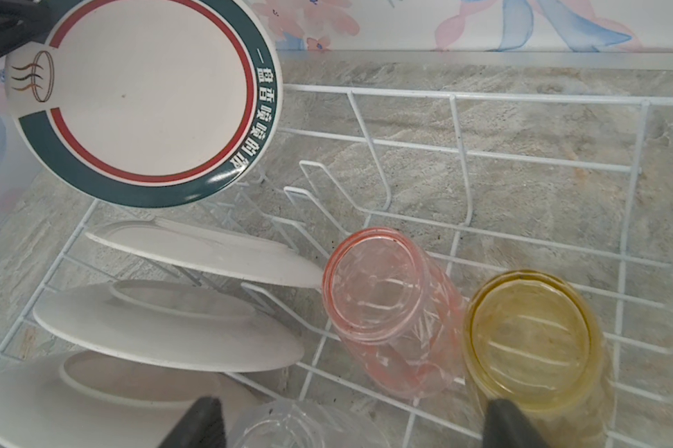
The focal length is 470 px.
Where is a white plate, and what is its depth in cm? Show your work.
Pixel: (163, 323)
Endpoints: (36, 306), (301, 343)
Size in the image = √((301 − 36)² + (343 − 306)²) = 268 px
Real size ≈ 16.4 cm
Distance from the camera = focal length × real size / size in the image = 470 × 16.4 / 268 = 28.8 cm
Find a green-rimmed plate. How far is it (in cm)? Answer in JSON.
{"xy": [145, 95], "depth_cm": 31.1}
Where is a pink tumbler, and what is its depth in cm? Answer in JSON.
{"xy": [394, 303], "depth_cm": 25.4}
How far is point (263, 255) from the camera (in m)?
0.30
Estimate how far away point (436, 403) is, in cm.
32.4
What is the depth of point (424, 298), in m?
0.25
